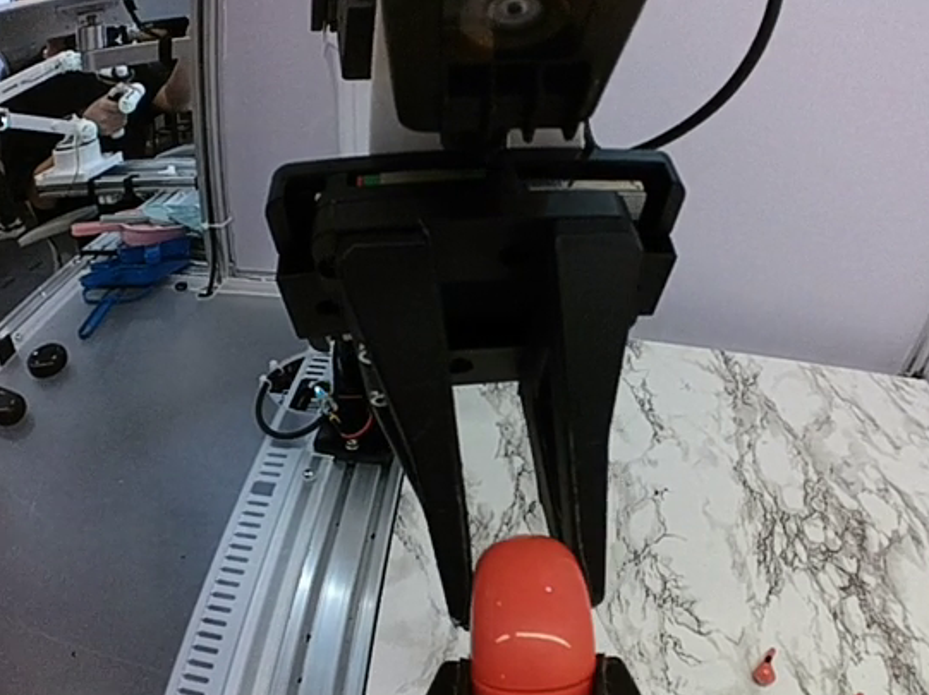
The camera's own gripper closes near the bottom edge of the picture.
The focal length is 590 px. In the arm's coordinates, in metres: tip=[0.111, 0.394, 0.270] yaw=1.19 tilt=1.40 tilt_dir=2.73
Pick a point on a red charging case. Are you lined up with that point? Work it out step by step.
Red charging case: at (531, 601)
Going straight down, the gripper lands at: (533, 687)
Gap right in the picture ≈ -0.002 m
Gap up in the picture ≈ 0.006 m
Picture right, in the arm's axes = (cos(yaw), sin(yaw)) = (cos(1.19), sin(1.19)) = (0.372, 0.928)
Picture up, in the arm's axes = (-sin(yaw), cos(yaw)) = (-0.928, 0.372)
Move = gap right × picture right + gap up × picture up = -0.002 × (0.372, 0.928) + 0.006 × (-0.928, 0.372) = (-0.006, 0.000) m
New position = tip + move = (0.111, 0.394) + (-0.006, 0.000) = (0.105, 0.394) m
Length of the move = √((-0.006)² + 0.000²) = 0.006 m
Lined up (within 0.02 m)? 0.006 < 0.02, so yes
